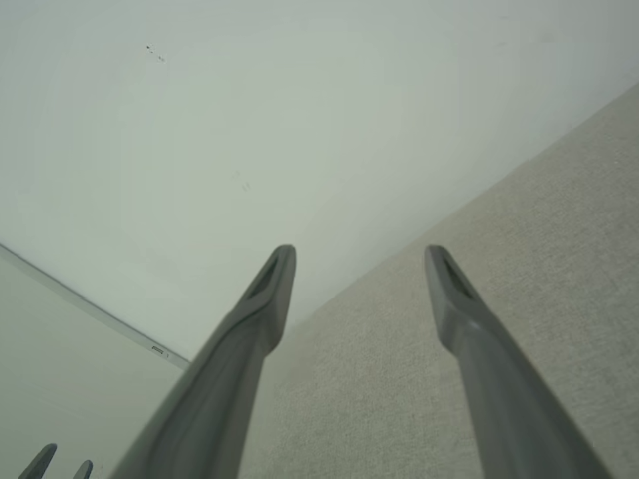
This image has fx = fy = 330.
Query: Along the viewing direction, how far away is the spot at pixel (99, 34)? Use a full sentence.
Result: The spot at pixel (99, 34) appears at a camera distance of 0.598 m.
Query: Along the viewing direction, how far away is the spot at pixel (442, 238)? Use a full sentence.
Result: The spot at pixel (442, 238) appears at a camera distance of 0.401 m.
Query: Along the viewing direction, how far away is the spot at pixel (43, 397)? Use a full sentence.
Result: The spot at pixel (43, 397) appears at a camera distance of 0.868 m.
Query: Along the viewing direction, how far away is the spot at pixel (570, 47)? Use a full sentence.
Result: The spot at pixel (570, 47) appears at a camera distance of 0.415 m.
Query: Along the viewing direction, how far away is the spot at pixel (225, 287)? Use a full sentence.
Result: The spot at pixel (225, 287) appears at a camera distance of 0.878 m.
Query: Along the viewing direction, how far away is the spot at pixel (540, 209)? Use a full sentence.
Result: The spot at pixel (540, 209) appears at a camera distance of 0.285 m.
